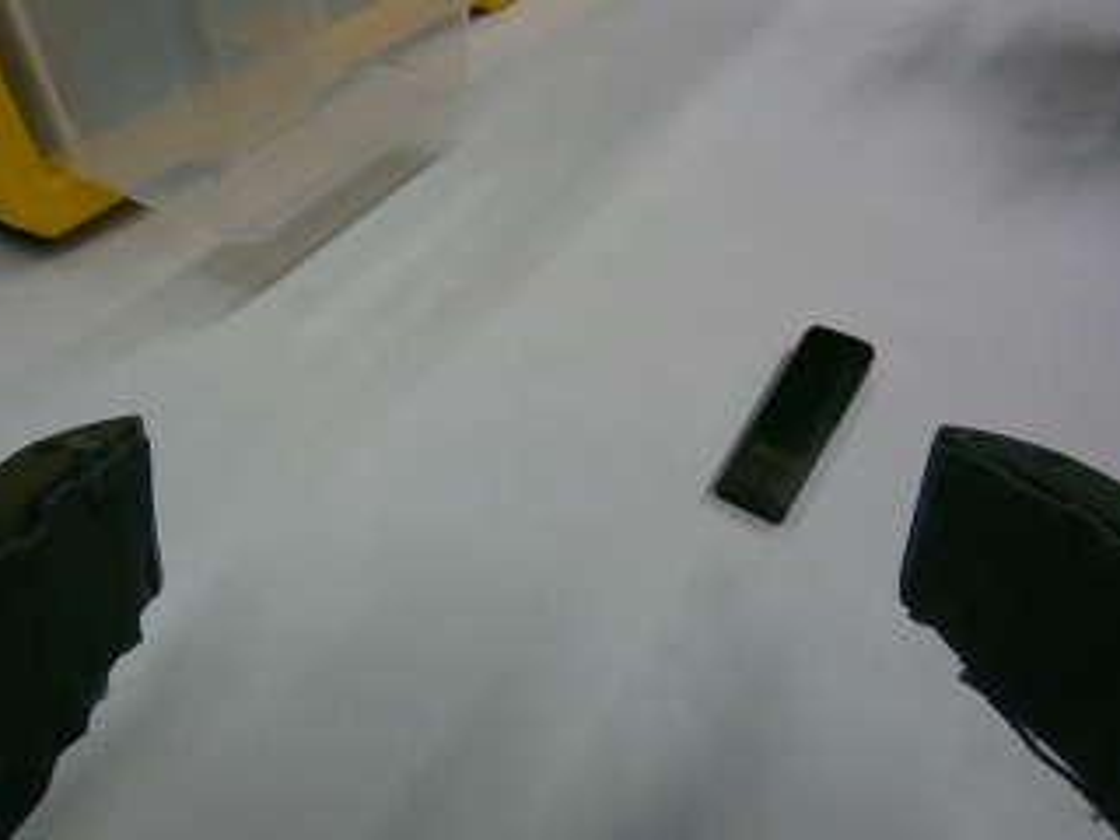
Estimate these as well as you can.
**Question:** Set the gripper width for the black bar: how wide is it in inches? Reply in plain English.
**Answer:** I'd put it at 0.7 inches.

